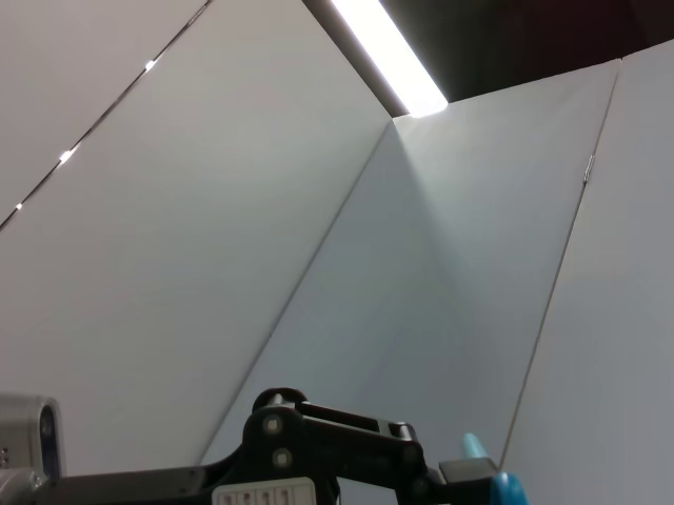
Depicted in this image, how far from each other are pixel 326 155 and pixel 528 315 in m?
0.49

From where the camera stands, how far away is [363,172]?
1120mm

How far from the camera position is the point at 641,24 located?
81.09 inches

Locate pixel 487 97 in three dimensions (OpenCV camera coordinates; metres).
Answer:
(0.234, -0.257, 1.048)

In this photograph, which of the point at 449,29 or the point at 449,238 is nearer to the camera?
the point at 449,238

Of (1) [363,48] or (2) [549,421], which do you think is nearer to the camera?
(2) [549,421]

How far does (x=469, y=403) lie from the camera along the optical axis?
25.44 inches

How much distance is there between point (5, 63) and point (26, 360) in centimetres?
32.8

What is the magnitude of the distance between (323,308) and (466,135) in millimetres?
359

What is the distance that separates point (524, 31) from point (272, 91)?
1618 millimetres

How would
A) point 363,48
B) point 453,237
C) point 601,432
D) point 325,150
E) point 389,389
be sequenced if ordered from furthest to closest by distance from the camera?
point 363,48
point 325,150
point 453,237
point 389,389
point 601,432

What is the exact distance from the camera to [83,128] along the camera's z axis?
768 millimetres

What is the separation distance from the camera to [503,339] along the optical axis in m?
0.68

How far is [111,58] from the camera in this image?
0.80 m

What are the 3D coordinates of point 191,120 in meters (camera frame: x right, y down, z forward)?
(-0.209, -0.183, 0.875)

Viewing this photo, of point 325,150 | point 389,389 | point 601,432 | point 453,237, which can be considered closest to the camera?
point 601,432

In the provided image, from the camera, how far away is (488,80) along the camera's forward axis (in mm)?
2572

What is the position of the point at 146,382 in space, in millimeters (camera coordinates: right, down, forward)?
(-241, 158, 786)

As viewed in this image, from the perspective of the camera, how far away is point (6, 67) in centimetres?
71.1

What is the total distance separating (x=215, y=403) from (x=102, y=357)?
166 mm

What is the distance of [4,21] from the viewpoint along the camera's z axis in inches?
28.10

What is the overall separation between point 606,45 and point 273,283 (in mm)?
1761
